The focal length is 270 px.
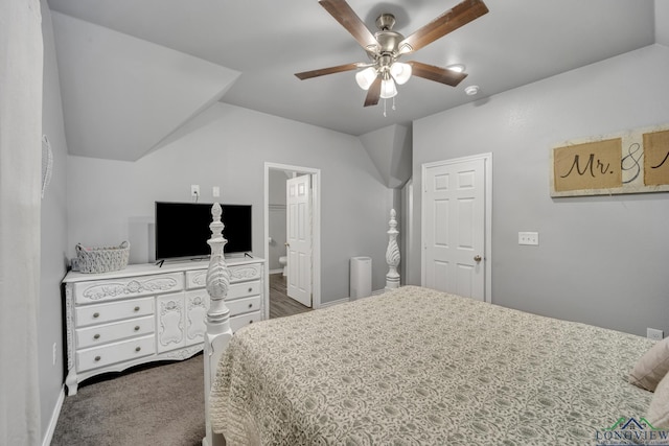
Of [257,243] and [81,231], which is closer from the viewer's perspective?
[81,231]

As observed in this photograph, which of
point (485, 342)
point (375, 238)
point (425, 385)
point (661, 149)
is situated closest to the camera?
point (425, 385)

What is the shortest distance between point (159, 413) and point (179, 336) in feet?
2.33

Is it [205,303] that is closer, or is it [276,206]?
[205,303]

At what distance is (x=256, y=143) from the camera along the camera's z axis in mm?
3361

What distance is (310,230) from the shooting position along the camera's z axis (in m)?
3.97

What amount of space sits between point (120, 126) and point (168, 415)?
2.34m

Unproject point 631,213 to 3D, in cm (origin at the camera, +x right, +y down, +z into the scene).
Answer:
(242, -8, 218)

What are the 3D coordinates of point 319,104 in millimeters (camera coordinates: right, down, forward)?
(-178, -1387, 3143)

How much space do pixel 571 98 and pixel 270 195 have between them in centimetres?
530

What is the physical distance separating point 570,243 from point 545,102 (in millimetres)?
1373

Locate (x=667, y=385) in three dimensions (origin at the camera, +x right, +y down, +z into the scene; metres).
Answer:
(0.95, 0.46, 0.76)

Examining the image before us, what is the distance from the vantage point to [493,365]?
1094mm

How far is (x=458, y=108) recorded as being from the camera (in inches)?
127

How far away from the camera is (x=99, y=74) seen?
205 centimetres

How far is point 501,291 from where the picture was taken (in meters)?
2.92

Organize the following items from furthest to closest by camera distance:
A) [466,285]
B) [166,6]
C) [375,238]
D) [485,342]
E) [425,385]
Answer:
1. [375,238]
2. [466,285]
3. [166,6]
4. [485,342]
5. [425,385]

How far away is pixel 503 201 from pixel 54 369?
13.2ft

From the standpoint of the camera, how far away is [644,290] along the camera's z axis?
2.13m

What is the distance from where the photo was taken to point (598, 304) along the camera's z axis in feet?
7.66

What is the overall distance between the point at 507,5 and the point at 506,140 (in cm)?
152

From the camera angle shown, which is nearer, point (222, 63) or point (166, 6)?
point (166, 6)

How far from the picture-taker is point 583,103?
2387mm
